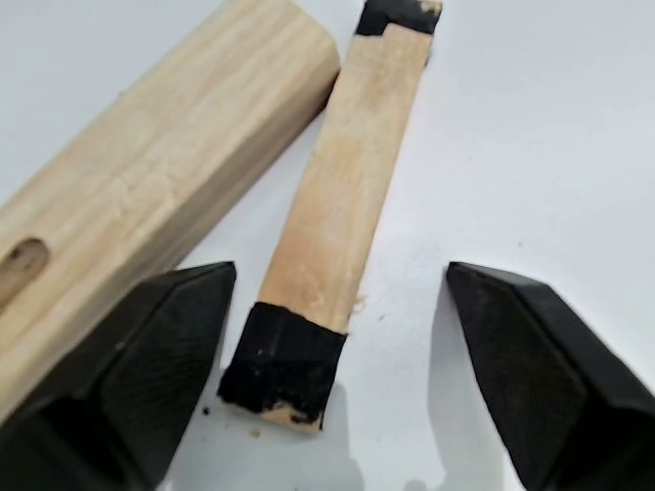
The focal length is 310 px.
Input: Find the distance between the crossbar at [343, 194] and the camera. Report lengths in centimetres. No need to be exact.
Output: 9cm
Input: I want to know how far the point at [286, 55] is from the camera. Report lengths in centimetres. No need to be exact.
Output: 9cm
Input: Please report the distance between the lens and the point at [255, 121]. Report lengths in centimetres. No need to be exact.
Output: 9cm
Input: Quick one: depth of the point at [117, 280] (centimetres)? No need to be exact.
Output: 8cm
